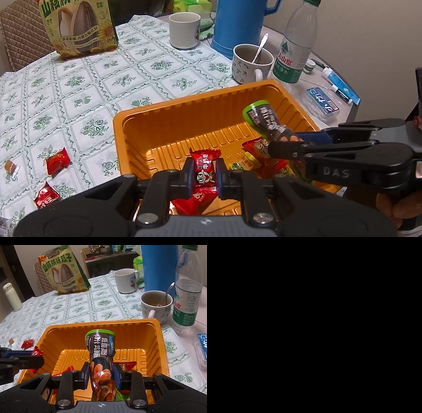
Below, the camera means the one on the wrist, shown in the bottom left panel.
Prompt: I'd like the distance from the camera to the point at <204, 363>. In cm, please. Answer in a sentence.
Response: Relative to the camera, the point at <204, 363> sits at a depth of 19.5 centimeters.

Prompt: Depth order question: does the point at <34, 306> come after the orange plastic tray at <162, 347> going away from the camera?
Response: Yes.

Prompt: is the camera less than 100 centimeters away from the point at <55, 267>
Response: Yes.

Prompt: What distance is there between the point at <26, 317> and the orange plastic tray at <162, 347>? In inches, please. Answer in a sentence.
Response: Taking depth into account, the point at <26, 317> and the orange plastic tray at <162, 347> are 23.6 inches apart.

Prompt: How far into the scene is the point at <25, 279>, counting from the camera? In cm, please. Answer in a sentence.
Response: The range from the camera to the point at <25, 279> is 262.4 centimeters.

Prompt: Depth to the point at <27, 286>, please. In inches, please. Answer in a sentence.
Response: In this image, the depth of the point at <27, 286> is roughly 108.1 inches.

